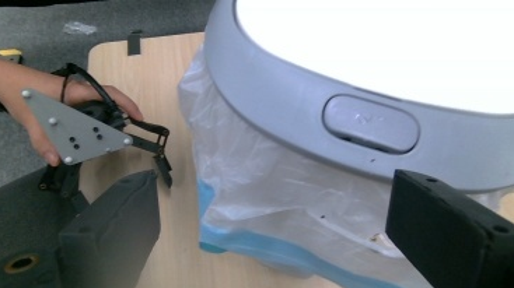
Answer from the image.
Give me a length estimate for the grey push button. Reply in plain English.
At its longest, the grey push button measures roughly 4.1 centimetres.

